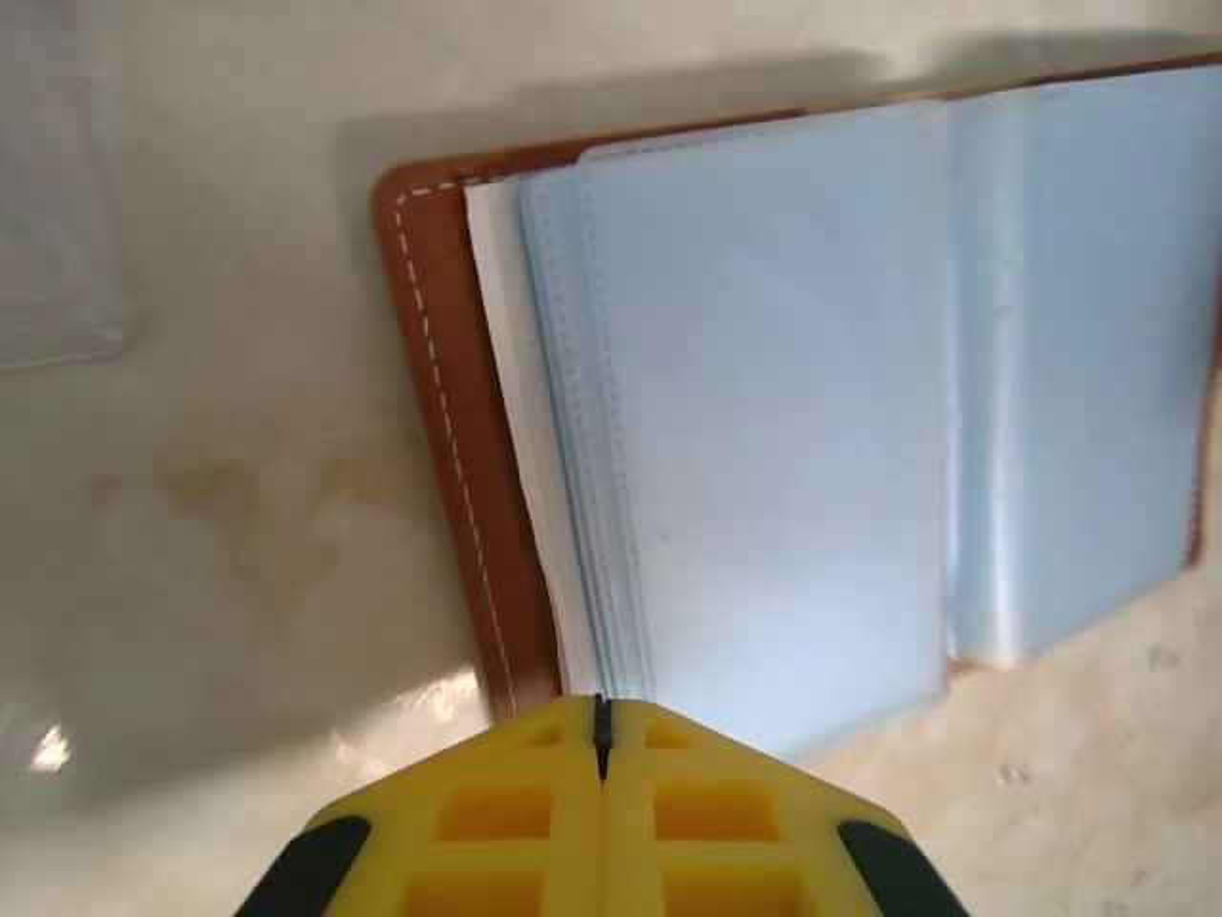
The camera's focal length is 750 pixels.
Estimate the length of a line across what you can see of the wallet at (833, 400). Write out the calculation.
Real span ≈ 9.6 cm
Endpoints: (793, 111), (878, 720)
Span in the image = √((878 − 793)² + (720 − 111)²) = 615 px
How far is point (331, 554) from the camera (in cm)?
9.3
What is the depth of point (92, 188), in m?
0.074
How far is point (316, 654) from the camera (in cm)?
9.5
